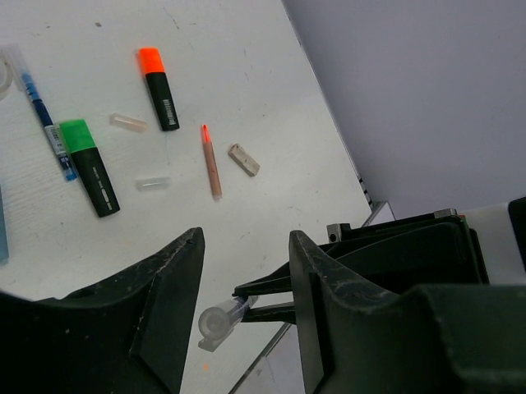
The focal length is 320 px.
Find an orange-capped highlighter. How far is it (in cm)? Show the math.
Pixel: (150, 61)
Edge pixels: (146, 47), (170, 129)
Span in pixels = sqrt((170 - 146)^2 + (129 - 47)^2) = 85 px
Physical span: about 10.6 cm
Depth = focal length * physical span / span in pixels = 320 * 10.6 / 85 = 39.9 cm
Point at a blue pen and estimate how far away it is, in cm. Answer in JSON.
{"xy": [20, 70], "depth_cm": 31.9}
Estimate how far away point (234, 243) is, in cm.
46.5
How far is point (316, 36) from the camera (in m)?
0.68
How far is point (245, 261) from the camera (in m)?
0.47
